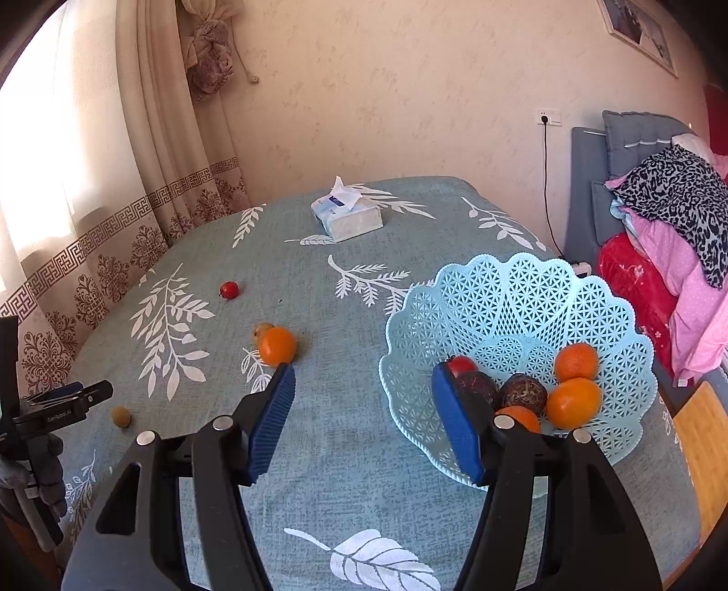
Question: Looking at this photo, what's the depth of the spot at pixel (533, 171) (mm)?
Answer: The spot at pixel (533, 171) sits about 1127 millimeters away.

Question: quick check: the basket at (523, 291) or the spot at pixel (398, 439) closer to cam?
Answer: It looks like the spot at pixel (398, 439) is nearer.

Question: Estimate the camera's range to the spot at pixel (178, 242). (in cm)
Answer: It's about 61.7 centimeters away.

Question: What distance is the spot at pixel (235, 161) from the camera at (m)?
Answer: Close to 1.054 meters.

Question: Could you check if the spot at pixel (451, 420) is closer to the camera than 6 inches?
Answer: yes

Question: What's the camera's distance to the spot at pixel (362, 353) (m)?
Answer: The spot at pixel (362, 353) sits about 0.261 meters away.

